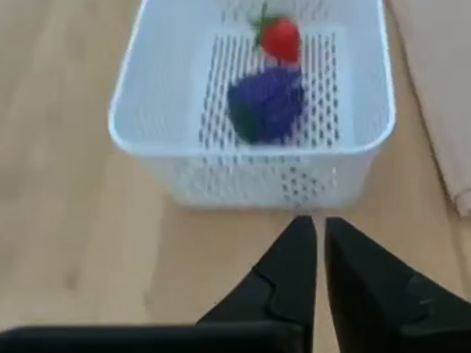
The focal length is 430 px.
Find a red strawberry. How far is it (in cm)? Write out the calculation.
Position in the image: (277, 36)
Opposite edges: (269, 53), (288, 18)
Size in pixels = √((288 − 269)² + (53 − 18)²) = 40 px
Physical size ≈ 2.9 cm
Depth = focal length × physical size / size in pixels = 430 × 2.9 / 40 = 31.2 cm
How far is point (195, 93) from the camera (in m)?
0.32
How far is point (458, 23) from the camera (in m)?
0.35
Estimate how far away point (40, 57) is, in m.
0.36
